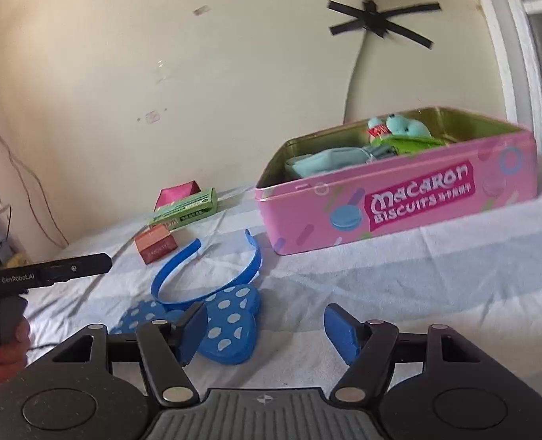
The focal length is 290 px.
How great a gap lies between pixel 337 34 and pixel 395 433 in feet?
1.767

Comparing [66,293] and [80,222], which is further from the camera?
[80,222]

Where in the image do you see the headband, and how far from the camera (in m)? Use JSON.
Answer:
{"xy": [183, 272], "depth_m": 0.356}

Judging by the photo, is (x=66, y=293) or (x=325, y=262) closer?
(x=325, y=262)

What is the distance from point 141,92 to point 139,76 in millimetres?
34

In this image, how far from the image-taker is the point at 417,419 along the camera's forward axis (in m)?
0.043

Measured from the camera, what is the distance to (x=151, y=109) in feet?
1.751

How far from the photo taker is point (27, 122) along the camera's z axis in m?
0.568

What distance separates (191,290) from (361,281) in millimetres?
182

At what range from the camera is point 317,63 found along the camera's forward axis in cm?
45.8

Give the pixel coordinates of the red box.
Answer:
(156, 245)

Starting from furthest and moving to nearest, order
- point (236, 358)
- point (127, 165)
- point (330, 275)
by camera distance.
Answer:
point (127, 165)
point (330, 275)
point (236, 358)

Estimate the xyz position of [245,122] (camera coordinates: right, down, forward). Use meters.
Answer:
(-0.047, -0.182, 0.526)

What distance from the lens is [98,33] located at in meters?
0.457

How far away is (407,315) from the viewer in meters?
0.182

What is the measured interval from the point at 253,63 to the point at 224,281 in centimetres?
38.6

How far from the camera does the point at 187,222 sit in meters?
0.525

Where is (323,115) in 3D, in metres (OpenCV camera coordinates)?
(0.094, -0.188, 0.500)

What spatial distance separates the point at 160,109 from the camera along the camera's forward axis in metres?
0.531
